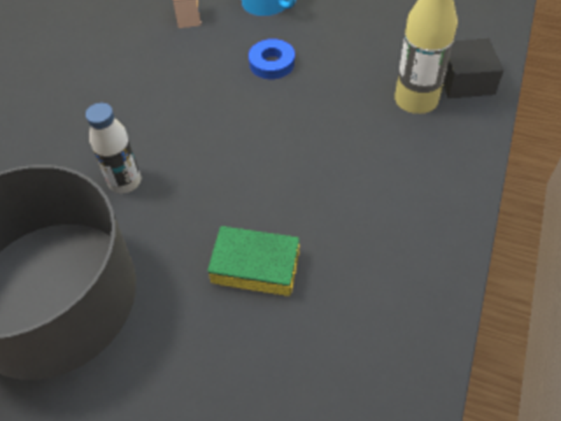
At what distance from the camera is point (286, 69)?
88.5 cm

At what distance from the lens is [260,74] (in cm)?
88.9

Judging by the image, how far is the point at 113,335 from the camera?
66.6 centimetres

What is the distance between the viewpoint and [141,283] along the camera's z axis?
0.709 m

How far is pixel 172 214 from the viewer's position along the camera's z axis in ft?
2.496

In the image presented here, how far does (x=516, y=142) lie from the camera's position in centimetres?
172.2

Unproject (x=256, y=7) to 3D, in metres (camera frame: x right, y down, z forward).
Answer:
(-0.039, -0.329, 0.965)

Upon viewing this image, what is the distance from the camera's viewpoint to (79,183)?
66.9 centimetres

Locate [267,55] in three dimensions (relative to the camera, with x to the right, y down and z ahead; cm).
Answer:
(-2.1, -23.8, 91.4)

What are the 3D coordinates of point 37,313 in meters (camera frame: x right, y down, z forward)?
(-0.273, 0.114, 0.687)

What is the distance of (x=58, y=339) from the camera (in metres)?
0.591

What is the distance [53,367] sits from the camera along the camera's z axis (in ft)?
2.071
